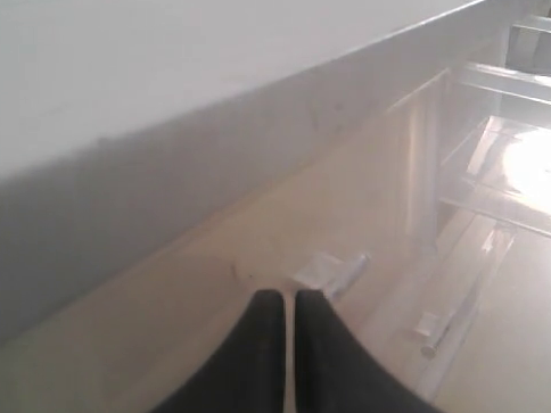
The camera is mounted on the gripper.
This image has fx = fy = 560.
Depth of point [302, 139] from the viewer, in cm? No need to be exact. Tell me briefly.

The distance between the lens and point [302, 139] is 12 centimeters.

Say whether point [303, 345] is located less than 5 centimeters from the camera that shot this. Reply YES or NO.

NO

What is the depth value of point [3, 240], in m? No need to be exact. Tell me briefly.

The estimated depth of point [3, 240] from the camera is 0.07 meters.

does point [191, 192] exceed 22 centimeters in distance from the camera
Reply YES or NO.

NO

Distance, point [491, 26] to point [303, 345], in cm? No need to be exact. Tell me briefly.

The straight-line distance between point [491, 26] and point [303, 345] is 18 centimeters.

